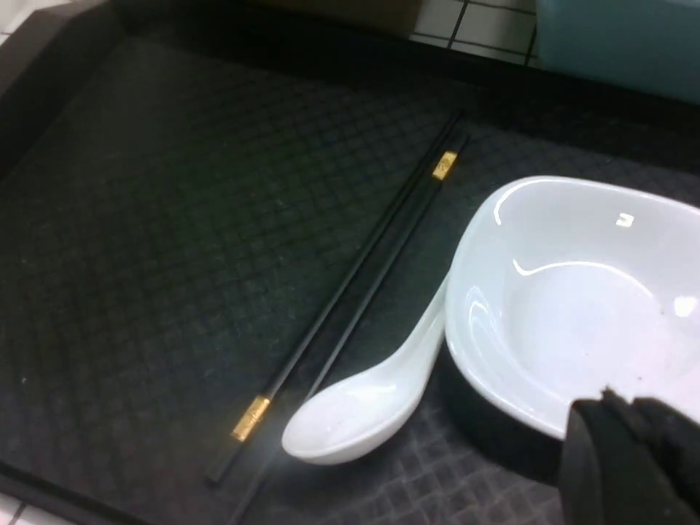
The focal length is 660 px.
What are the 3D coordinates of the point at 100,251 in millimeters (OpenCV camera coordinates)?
(-126, -5, 342)

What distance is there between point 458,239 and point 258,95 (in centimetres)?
15.4

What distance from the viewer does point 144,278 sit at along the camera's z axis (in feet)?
1.09

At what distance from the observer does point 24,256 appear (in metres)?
0.34

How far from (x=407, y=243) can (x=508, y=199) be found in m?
0.06

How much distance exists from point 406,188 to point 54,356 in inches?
7.51

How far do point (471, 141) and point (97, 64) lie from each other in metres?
0.23

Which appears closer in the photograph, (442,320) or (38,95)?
(442,320)

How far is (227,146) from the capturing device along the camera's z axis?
377 millimetres

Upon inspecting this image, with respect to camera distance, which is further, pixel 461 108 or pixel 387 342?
pixel 461 108

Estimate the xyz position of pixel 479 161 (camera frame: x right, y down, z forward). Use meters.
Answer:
(0.071, -0.056, 0.362)

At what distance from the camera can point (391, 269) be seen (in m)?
0.33

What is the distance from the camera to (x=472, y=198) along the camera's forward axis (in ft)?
1.14

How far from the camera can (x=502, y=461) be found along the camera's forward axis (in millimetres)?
271

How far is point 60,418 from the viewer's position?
293 mm

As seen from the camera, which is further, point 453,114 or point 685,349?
point 453,114

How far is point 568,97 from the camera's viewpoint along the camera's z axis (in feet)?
1.24
